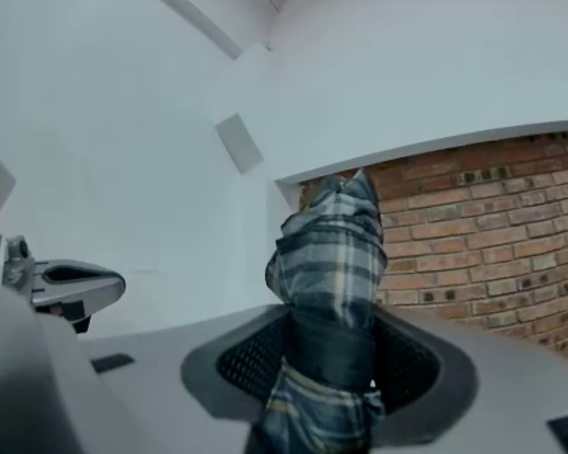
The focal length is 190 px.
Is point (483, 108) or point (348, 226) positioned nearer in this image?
point (348, 226)

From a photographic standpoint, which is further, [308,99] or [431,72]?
[308,99]

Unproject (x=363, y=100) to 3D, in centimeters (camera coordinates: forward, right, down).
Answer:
(59.5, 28.6, -48.3)

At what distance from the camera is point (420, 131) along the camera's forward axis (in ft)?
1.554

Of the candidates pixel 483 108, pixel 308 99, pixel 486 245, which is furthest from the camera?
pixel 308 99

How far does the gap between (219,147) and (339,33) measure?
86.7 centimetres

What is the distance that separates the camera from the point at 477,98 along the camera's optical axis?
0.347 meters

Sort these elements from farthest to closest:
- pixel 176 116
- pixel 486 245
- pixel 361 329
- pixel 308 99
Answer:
pixel 308 99
pixel 176 116
pixel 486 245
pixel 361 329

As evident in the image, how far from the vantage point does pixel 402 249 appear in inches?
24.38

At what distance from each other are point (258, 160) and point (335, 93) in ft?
1.435

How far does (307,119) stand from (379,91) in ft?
1.043

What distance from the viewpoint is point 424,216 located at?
58.0cm

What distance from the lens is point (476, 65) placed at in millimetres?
329

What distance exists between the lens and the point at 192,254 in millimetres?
659

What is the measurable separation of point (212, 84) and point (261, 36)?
0.664 m

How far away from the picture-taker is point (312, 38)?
795 millimetres

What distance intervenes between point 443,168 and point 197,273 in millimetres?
981

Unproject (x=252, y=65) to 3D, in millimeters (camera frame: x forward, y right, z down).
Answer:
(755, -185, -767)

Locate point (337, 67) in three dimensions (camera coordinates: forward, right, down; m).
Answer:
(0.674, 0.213, -0.721)

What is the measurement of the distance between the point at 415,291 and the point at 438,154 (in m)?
0.538

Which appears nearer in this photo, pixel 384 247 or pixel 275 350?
pixel 275 350

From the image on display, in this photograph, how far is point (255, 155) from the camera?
78.1 cm

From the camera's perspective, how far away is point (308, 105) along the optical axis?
740 millimetres
